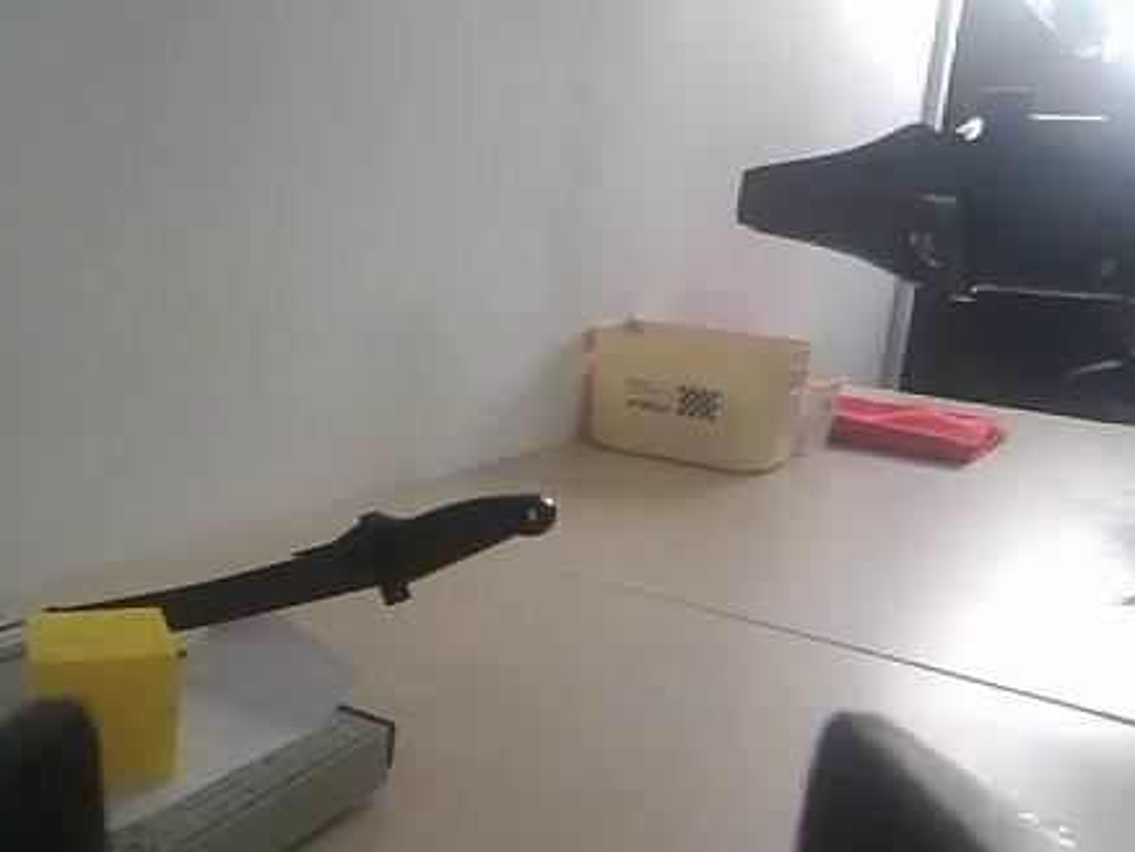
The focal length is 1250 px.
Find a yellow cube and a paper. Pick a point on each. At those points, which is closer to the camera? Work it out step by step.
Yellow cube: at (110, 663), depth ≈ 53.1 cm
Paper: at (261, 684), depth ≈ 64.3 cm
Depths: 53.1 < 64.3
Closer: yellow cube
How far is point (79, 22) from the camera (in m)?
0.798
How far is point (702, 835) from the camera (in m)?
0.620
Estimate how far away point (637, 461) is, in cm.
140.5
